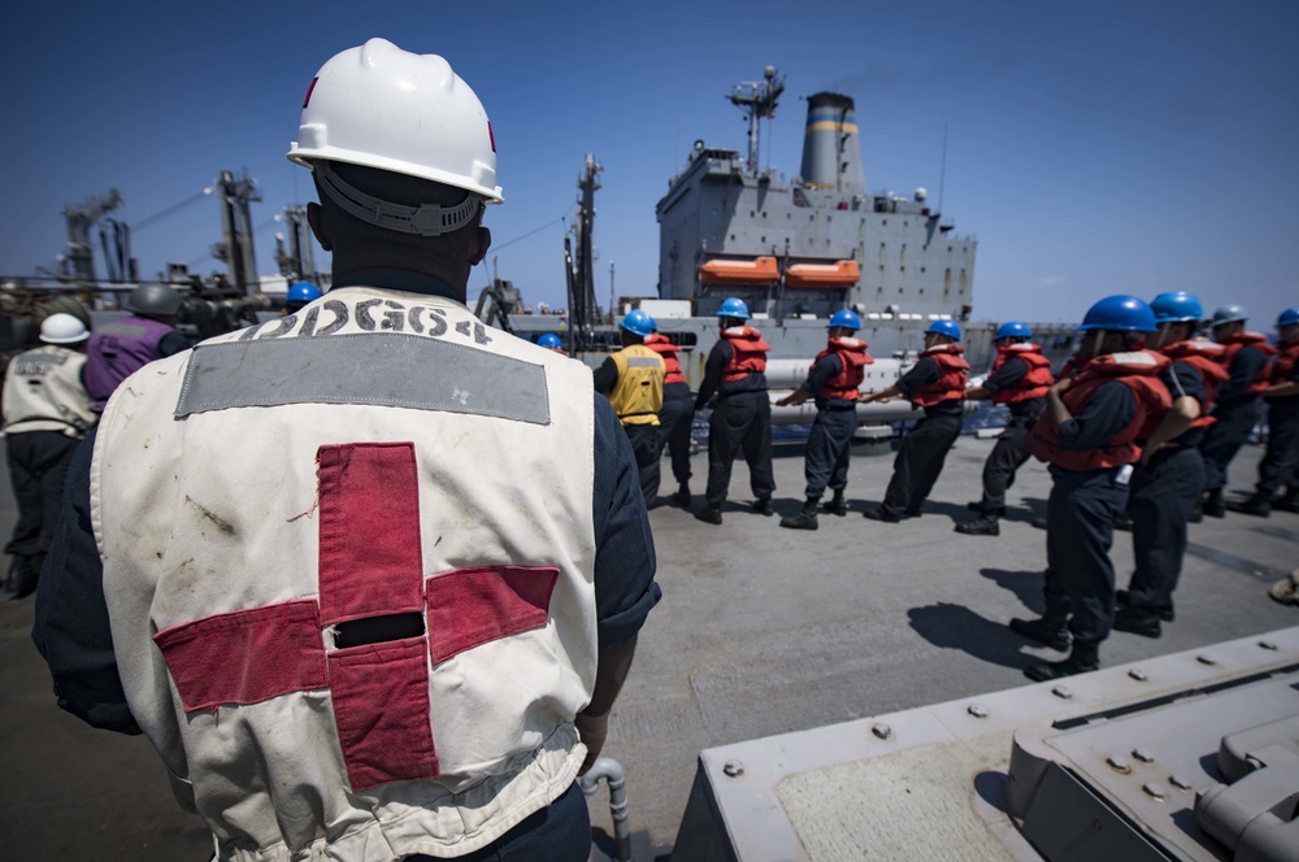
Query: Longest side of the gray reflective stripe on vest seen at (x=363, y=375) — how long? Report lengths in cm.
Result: 40.2 cm
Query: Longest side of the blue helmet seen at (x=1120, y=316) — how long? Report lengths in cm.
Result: 21.8 cm
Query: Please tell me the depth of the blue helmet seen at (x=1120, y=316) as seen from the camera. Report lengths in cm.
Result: 195.7 cm
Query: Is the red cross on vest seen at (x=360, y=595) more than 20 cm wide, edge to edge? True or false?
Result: True
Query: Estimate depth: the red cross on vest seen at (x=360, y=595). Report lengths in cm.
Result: 67.4 cm
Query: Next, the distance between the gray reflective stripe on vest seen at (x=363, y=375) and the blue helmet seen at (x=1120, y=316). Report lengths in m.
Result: 2.166 m
